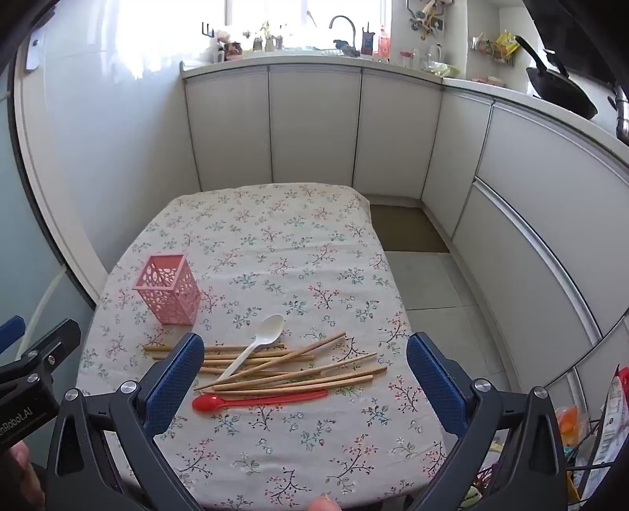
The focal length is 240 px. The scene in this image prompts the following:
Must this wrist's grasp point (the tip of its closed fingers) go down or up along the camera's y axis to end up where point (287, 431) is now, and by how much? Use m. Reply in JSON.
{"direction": "down", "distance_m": 0.179}

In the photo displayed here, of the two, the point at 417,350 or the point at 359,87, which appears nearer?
the point at 417,350

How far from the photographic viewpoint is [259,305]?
16.04 inches

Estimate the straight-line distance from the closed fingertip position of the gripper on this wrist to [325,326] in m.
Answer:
0.26

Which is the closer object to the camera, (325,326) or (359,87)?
(325,326)

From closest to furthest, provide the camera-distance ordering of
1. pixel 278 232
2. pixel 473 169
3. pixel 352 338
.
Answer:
pixel 352 338, pixel 278 232, pixel 473 169

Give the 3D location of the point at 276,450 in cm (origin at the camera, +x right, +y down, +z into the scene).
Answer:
(-3.9, 23.4, 23.8)

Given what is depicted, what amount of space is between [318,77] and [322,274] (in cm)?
90.2

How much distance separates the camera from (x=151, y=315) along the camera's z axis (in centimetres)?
37.5

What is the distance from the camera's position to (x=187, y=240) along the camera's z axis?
0.54 metres

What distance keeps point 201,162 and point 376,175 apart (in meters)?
0.91

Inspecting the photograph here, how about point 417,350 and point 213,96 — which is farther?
point 213,96

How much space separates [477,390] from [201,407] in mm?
325

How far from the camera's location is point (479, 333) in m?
0.70

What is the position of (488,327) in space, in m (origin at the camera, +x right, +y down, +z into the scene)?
(0.695, 0.236, 0.714)

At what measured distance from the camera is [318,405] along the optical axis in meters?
0.29

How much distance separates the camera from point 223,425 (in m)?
0.26

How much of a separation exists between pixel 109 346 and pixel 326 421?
395mm

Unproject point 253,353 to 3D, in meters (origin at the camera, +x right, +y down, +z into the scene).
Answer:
(-0.080, 0.131, 0.339)

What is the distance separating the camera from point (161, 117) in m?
0.70

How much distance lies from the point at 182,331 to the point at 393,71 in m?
1.20

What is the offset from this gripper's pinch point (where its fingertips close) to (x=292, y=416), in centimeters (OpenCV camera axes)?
(-2.0, 16.2, 14.6)

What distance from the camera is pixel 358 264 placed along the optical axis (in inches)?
19.05

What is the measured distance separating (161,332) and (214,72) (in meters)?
1.08

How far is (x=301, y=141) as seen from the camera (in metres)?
1.03

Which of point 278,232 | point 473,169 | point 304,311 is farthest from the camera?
point 473,169

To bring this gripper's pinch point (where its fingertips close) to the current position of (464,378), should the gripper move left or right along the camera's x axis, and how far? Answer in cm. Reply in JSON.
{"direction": "right", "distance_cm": 5.6}
